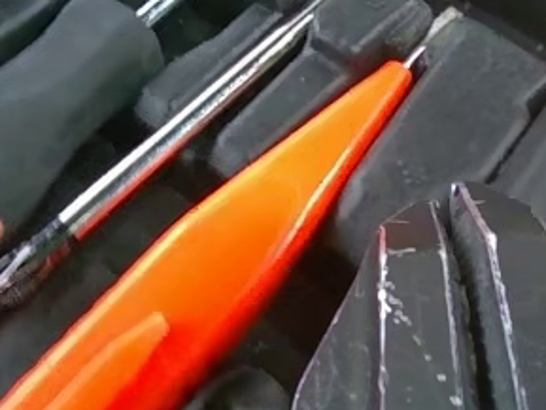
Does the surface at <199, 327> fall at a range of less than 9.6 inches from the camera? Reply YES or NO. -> YES.
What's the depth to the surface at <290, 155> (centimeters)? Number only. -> 11.7
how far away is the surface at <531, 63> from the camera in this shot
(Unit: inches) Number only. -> 4.8
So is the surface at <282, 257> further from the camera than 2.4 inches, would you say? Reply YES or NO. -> YES.
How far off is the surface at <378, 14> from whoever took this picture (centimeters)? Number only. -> 12.7
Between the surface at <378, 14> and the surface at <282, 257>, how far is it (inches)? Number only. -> 1.8
